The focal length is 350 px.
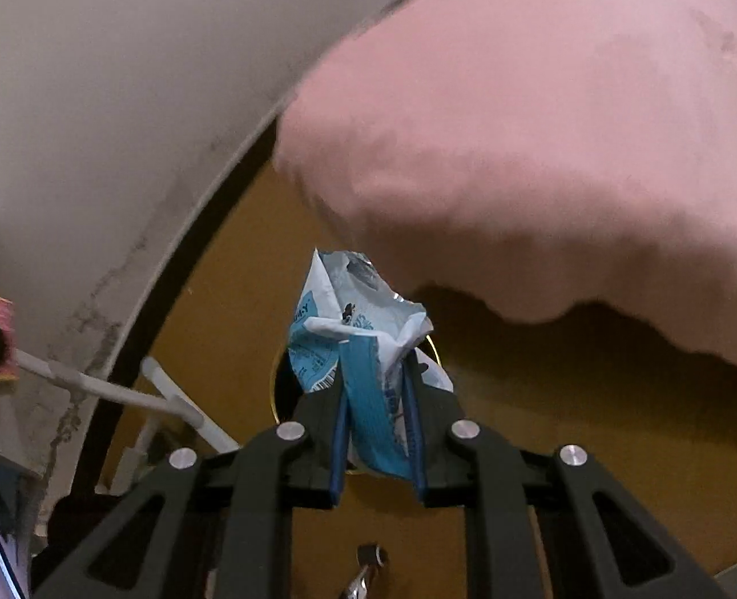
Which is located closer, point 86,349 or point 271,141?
point 86,349

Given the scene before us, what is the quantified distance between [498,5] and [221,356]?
1034mm

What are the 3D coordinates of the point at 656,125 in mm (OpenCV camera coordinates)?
(357, -209, 282)

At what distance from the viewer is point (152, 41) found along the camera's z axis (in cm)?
59.3

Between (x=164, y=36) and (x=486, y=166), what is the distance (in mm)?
914

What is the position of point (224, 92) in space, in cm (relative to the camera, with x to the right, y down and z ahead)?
(-44.7, -62.6, 87.2)

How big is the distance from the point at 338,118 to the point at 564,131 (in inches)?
11.31

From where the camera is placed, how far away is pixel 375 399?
97mm

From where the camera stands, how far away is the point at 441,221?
363 mm

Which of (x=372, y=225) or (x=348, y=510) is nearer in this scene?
(x=372, y=225)

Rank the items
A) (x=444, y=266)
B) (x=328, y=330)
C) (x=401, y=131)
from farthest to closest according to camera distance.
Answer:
(x=444, y=266) > (x=401, y=131) > (x=328, y=330)

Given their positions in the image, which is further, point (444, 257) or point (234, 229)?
point (234, 229)

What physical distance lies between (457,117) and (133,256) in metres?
0.92

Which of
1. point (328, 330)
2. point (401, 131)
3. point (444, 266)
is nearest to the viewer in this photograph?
point (328, 330)

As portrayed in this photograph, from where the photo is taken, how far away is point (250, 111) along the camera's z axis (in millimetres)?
987

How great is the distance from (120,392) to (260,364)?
0.35 meters

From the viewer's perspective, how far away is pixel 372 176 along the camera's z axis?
39.3cm

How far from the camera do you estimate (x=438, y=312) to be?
0.73 metres

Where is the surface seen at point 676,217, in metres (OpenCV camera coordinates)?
(0.302, -0.074, 0.237)

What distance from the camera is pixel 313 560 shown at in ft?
1.94

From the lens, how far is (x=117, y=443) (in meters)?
0.82

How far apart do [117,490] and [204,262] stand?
735mm

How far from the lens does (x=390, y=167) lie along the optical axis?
381mm
